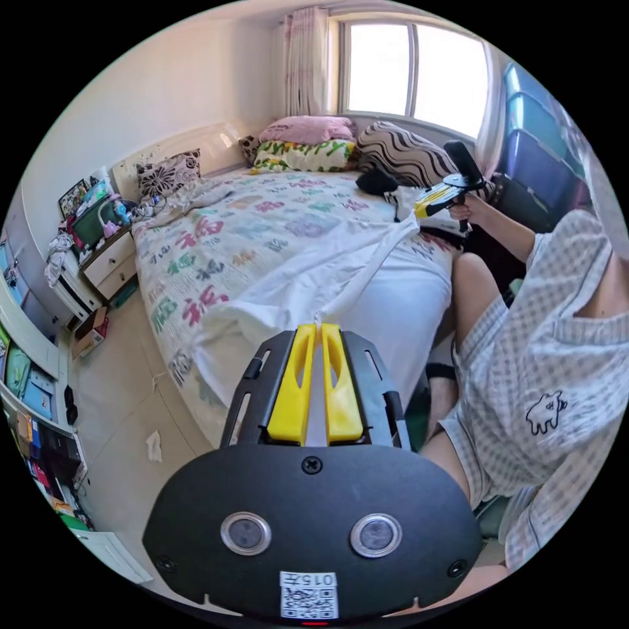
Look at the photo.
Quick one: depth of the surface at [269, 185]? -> Approx. 99.4 cm.
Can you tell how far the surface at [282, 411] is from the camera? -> Approx. 6.8 cm.
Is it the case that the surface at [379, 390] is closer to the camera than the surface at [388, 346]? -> Yes.
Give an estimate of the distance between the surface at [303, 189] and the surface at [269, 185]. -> Approx. 30.2 cm.
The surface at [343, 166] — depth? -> Approx. 116.1 cm.
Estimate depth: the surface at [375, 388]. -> Approx. 7.7 cm.
